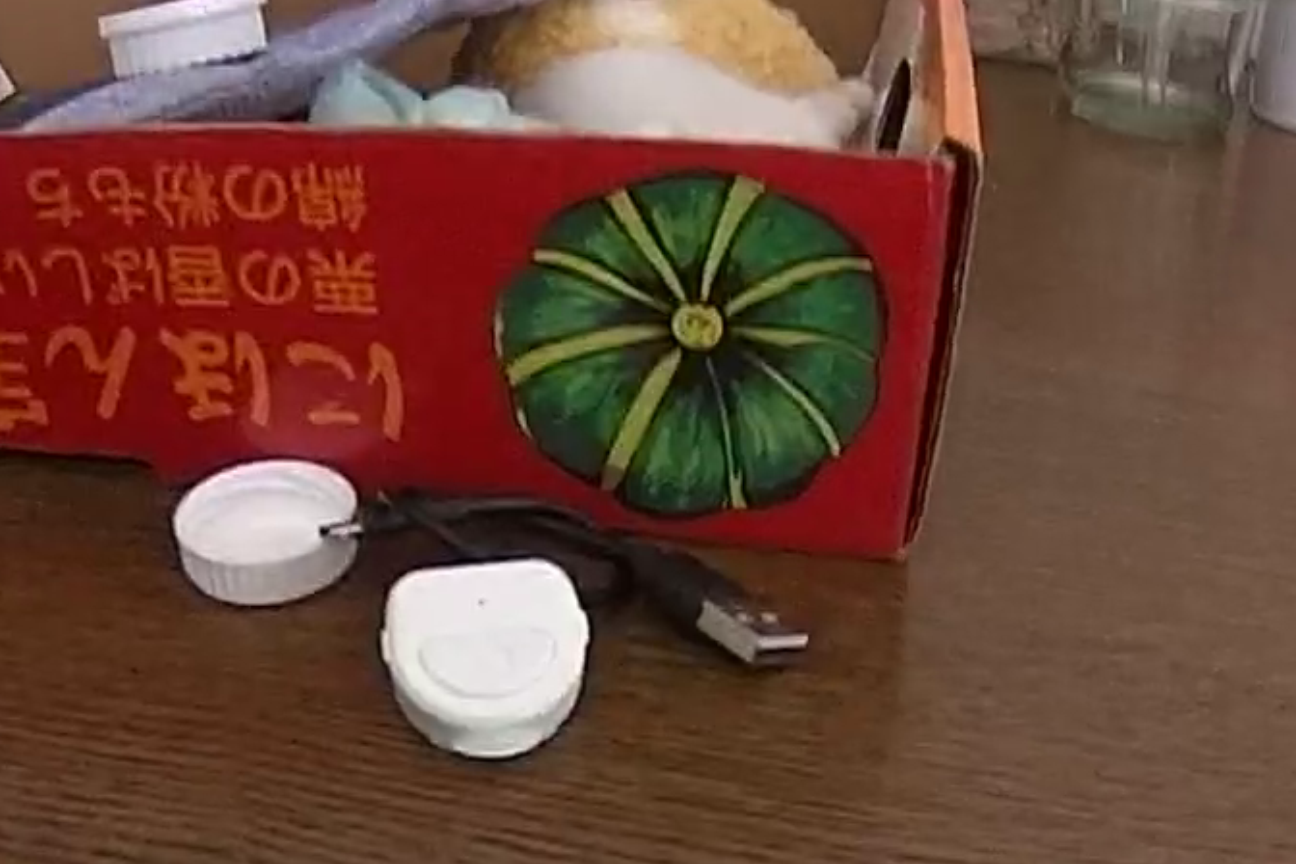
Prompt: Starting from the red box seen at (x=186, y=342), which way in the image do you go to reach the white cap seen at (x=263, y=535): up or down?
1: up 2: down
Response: 2

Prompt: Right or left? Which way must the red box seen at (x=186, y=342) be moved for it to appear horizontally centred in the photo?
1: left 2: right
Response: 2

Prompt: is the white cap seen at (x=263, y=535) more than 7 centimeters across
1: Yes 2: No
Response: 2

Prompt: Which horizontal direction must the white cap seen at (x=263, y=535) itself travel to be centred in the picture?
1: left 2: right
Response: 2

